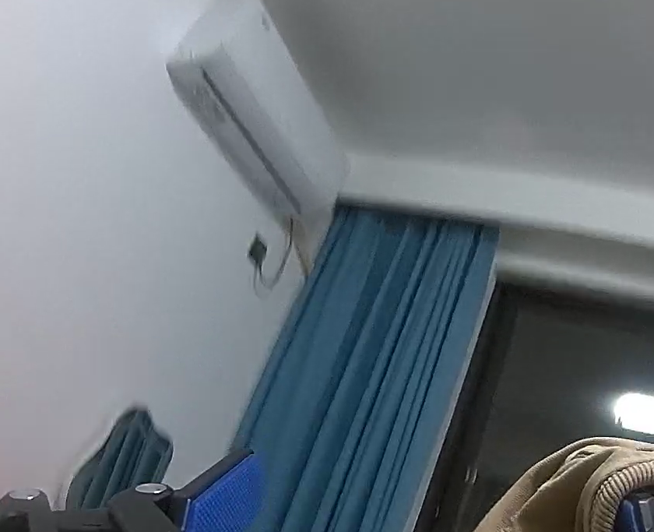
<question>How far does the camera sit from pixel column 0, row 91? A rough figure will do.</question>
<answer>Looks like 45 inches.</answer>
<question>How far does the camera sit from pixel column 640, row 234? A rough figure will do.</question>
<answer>Looks like 70 inches.</answer>
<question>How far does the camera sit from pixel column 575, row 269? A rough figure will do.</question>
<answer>Looks like 80 inches.</answer>
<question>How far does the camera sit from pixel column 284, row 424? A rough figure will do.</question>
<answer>Looks like 82 inches.</answer>
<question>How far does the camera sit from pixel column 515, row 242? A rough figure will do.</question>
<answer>Looks like 85 inches.</answer>
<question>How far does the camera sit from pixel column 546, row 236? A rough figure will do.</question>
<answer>Looks like 83 inches.</answer>
